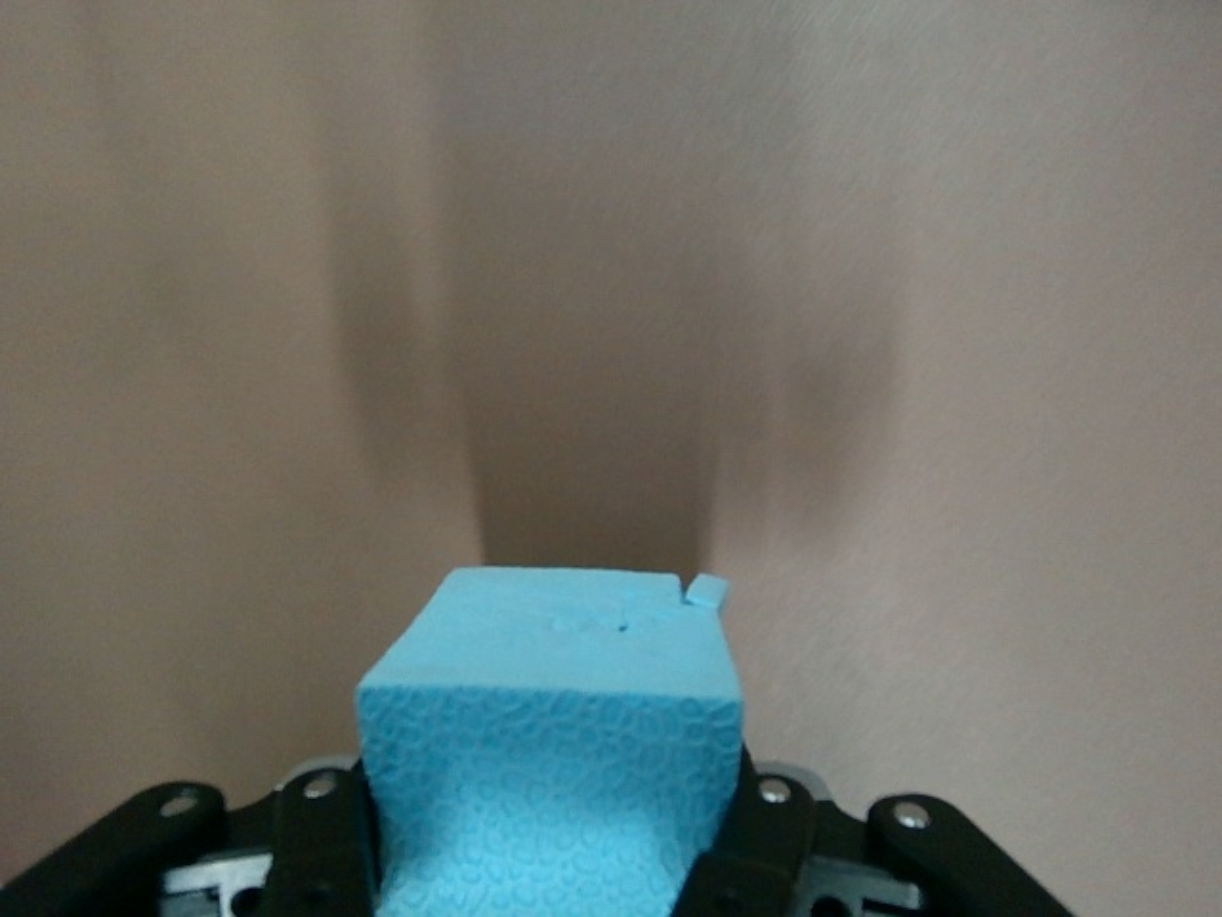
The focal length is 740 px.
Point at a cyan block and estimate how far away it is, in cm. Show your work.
Position in the image: (548, 717)
Opposite edges: (363, 742), (739, 742)
Size in the image = 739 - 363 = 376 px
True size ≈ 5.5 cm
Distance from the camera = focal length × true size / size in the image = 740 × 5.5 / 376 = 10.8 cm
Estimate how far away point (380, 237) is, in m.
0.198
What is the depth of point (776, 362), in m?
0.184
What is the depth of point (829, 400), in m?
0.184
